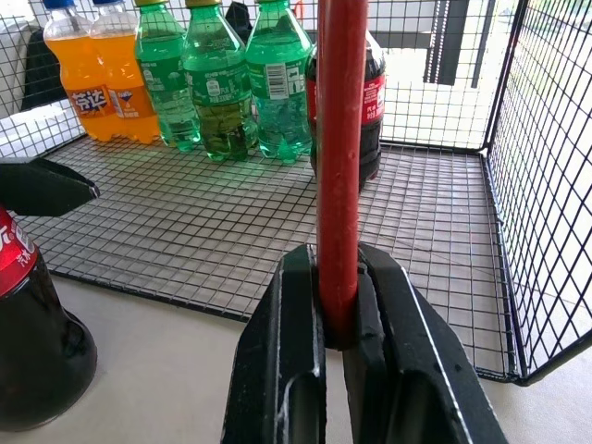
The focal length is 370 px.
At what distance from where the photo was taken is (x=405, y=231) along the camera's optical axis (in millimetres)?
272

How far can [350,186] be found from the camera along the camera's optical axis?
6.2 centimetres

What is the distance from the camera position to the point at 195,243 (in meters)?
0.275

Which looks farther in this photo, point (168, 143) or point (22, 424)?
point (168, 143)

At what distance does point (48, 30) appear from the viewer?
1.278 feet

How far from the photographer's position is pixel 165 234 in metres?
0.287

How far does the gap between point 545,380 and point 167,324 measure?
0.656 feet

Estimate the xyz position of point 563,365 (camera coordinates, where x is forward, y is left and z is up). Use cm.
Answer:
(17.7, -13.3, -7.0)

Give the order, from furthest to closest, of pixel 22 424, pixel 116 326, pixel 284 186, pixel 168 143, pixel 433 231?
pixel 168 143 > pixel 284 186 > pixel 433 231 > pixel 116 326 > pixel 22 424

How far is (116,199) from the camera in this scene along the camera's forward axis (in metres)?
0.337

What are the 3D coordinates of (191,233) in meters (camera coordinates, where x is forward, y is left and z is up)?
(0.285, 0.078, -0.009)

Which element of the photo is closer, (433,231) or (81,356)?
(81,356)

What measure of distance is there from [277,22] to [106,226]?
0.715 ft

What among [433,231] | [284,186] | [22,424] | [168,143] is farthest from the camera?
[168,143]

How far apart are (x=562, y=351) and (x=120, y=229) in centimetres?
29.2

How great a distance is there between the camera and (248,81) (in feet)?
1.100

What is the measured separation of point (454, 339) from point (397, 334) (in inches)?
0.43

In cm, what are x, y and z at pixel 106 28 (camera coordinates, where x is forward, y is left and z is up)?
(37.1, 18.9, 19.9)

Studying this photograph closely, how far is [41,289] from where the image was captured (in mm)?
161

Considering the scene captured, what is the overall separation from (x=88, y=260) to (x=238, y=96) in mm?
187

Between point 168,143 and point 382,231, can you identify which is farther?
point 168,143

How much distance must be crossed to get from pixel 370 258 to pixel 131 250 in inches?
9.32

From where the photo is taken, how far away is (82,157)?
0.422 m
